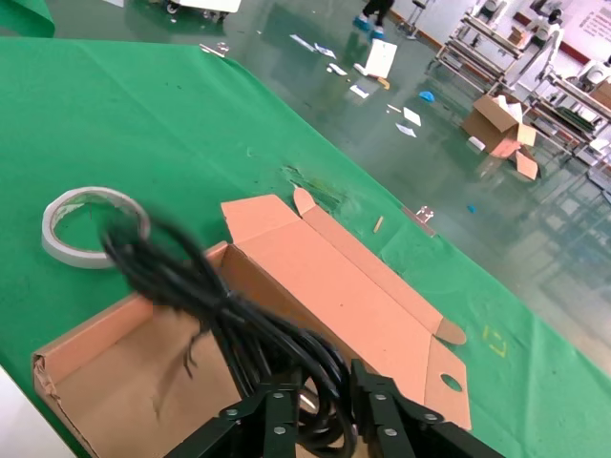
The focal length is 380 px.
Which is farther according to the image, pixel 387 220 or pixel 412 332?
pixel 387 220

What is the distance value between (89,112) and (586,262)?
4.093 metres

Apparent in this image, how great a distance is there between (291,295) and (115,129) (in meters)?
0.318

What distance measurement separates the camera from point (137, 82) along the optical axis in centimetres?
56.4

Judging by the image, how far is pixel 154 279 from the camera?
173 mm

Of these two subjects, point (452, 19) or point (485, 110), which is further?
point (452, 19)

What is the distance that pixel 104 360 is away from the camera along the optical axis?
283 millimetres

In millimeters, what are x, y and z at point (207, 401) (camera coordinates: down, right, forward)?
(136, -80, 297)

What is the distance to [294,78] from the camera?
3.062 m

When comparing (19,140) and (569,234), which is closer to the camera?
(19,140)

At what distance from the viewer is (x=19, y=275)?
30.0cm

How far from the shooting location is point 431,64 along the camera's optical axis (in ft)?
19.207

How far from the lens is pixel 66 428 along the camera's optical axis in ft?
0.808

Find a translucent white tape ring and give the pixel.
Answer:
(91, 223)

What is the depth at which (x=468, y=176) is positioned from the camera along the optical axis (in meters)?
3.417

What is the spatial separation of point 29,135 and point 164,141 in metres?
0.149

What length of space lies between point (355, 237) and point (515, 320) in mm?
299

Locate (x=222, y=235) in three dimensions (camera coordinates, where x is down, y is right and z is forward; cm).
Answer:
(0.4, -9.8, 43.2)
